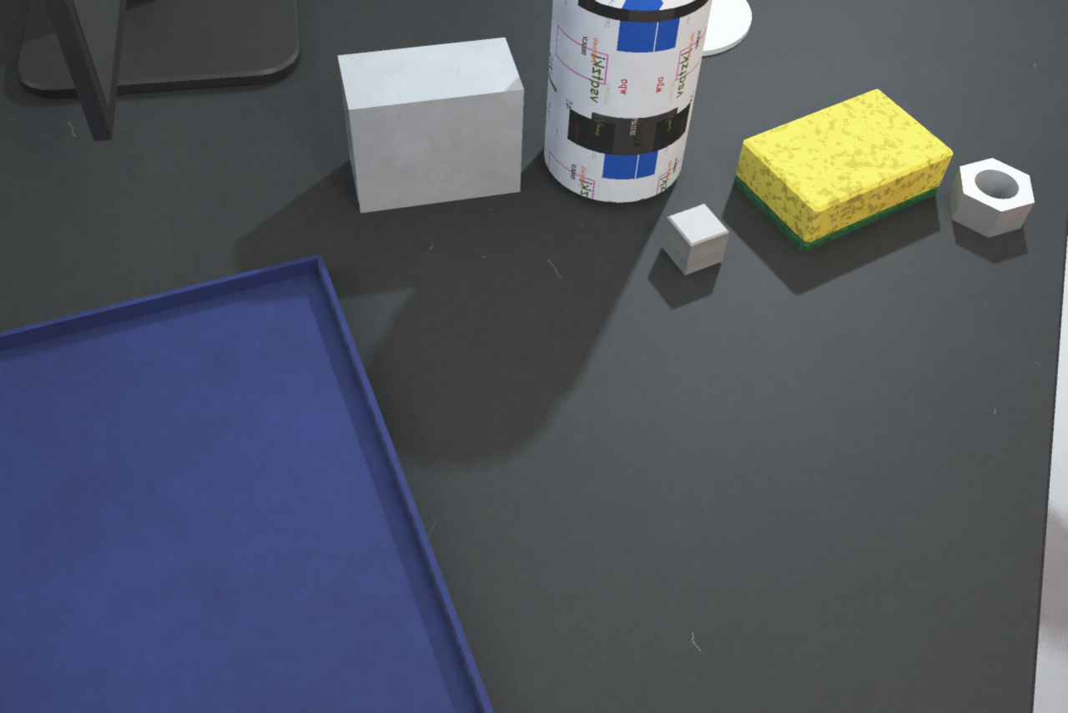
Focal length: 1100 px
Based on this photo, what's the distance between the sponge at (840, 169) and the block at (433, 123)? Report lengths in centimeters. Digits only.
22.2
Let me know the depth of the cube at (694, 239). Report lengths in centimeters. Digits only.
57.2
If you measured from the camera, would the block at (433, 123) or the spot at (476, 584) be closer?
spot at (476, 584)
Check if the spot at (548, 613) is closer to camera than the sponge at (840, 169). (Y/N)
Y
